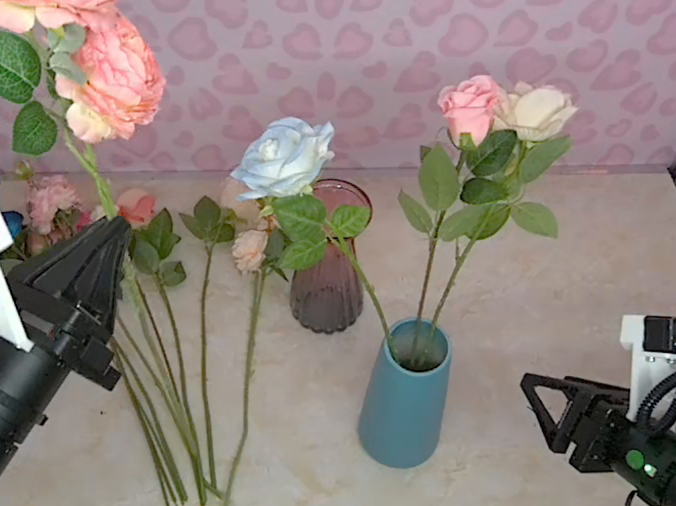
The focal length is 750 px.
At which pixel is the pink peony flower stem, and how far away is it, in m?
(50, 196), 1.046 m
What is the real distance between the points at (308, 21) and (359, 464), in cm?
60.6
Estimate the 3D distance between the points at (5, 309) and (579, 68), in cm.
95.6
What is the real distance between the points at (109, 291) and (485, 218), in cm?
38.9
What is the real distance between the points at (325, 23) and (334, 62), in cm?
6.7
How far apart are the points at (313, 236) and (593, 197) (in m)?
0.725
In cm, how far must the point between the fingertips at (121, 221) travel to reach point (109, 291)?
4.8
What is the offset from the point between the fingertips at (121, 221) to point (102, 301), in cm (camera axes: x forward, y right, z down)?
-0.9, -1.1, 5.4
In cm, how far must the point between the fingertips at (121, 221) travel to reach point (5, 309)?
10.9
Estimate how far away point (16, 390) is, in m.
0.448
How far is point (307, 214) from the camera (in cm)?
64.3
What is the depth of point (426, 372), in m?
0.757
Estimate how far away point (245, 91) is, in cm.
114.4
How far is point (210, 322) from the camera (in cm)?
105.5
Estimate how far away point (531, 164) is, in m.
0.694
